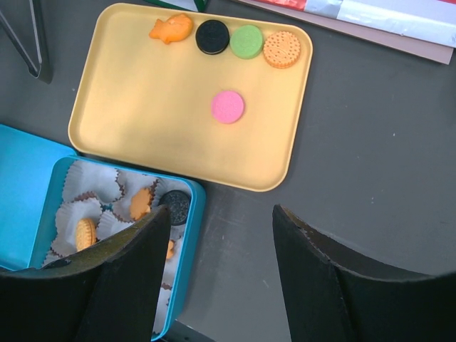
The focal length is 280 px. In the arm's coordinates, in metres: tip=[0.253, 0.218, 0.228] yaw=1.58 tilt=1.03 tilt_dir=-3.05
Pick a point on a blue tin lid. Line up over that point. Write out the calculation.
Blue tin lid: pixel (29, 156)
Going straight down, the gripper lands at: (245, 214)
Offset right in the picture ≈ -0.318 m
Offset up in the picture ≈ 0.085 m
Picture right, in the arm's axes = (cos(yaw), sin(yaw)) = (cos(1.58), sin(1.58)) = (-0.009, 1.000)
Picture up, in the arm's axes = (-sin(yaw), cos(yaw)) = (-1.000, -0.009)
Move = offset right × picture right + offset up × picture up = -0.318 × (-0.009, 1.000) + 0.085 × (-1.000, -0.009) = (-0.082, -0.319) m
Target = tip + move = (0.253, 0.218) + (-0.082, -0.319) = (0.171, -0.101) m
Length of the move = √((-0.082)² + (-0.319)²) = 0.329 m
Lined up before moving (within 0.02 m)? 0.329 ≥ 0.02, so no
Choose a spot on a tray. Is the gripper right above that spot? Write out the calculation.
Tray: pixel (141, 110)
Going straight down, the gripper lands at: (245, 214)
Offset right in the picture ≈ -0.144 m
Offset up in the picture ≈ 0.144 m
Picture right, in the arm's axes = (cos(yaw), sin(yaw)) = (cos(1.58), sin(1.58)) = (-0.009, 1.000)
Picture up, in the arm's axes = (-sin(yaw), cos(yaw)) = (-1.000, -0.009)
Move = offset right × picture right + offset up × picture up = -0.144 × (-0.009, 1.000) + 0.144 × (-1.000, -0.009) = (-0.143, -0.145) m
Target = tip + move = (0.253, 0.218) + (-0.143, -0.145) = (0.110, 0.073) m
Length of the move = √((-0.143)² + (-0.145)²) = 0.204 m
Lined up (within 0.02 m)? 0.204 ≥ 0.02, so no
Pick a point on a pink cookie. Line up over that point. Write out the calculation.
Pink cookie: pixel (226, 102)
Going straight down, the gripper lands at: (245, 214)
Offset right in the picture ≈ -0.023 m
Offset up in the picture ≈ 0.146 m
Picture right, in the arm's axes = (cos(yaw), sin(yaw)) = (cos(1.58), sin(1.58)) = (-0.009, 1.000)
Picture up, in the arm's axes = (-sin(yaw), cos(yaw)) = (-1.000, -0.009)
Move = offset right × picture right + offset up × picture up = -0.023 × (-0.009, 1.000) + 0.146 × (-1.000, -0.009) = (-0.146, -0.024) m
Target = tip + move = (0.253, 0.218) + (-0.146, -0.024) = (0.107, 0.194) m
Length of the move = √((-0.146)² + (-0.024)²) = 0.148 m
Lined up before moving (within 0.02 m)? 0.148 ≥ 0.02, so no
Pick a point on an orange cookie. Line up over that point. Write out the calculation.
Orange cookie: pixel (282, 46)
Going straight down, the gripper lands at: (245, 214)
Offset right in the picture ≈ 0.052 m
Offset up in the picture ≈ 0.217 m
Picture right, in the arm's axes = (cos(yaw), sin(yaw)) = (cos(1.58), sin(1.58)) = (-0.009, 1.000)
Picture up, in the arm's axes = (-sin(yaw), cos(yaw)) = (-1.000, -0.009)
Move = offset right × picture right + offset up × picture up = 0.052 × (-0.009, 1.000) + 0.217 × (-1.000, -0.009) = (-0.217, 0.050) m
Target = tip + move = (0.253, 0.218) + (-0.217, 0.050) = (0.036, 0.268) m
Length of the move = √((-0.217)² + 0.050²) = 0.223 m
Lined up before moving (within 0.02 m)? 0.223 ≥ 0.02, so no
